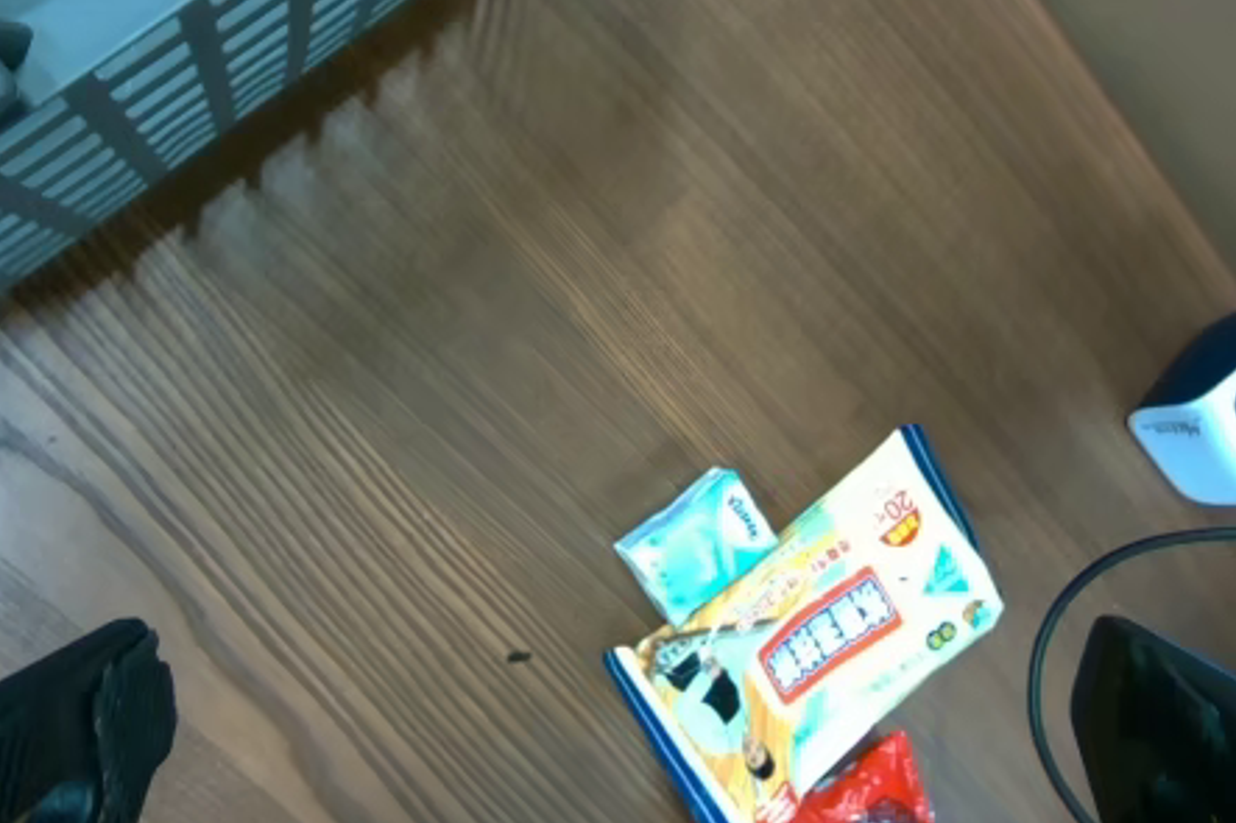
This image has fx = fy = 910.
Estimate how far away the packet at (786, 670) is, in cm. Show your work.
Real size ≈ 21.6 cm
Edge pixels: (664, 765), (969, 530)
Size in pixels = √((969 − 664)² + (765 − 530)²) = 385 px
Distance from the camera = focal length × real size / size in pixels = 910 × 21.6 / 385 = 51.1 cm
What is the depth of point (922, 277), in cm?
55.9
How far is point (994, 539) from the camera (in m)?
0.57
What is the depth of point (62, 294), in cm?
42.0
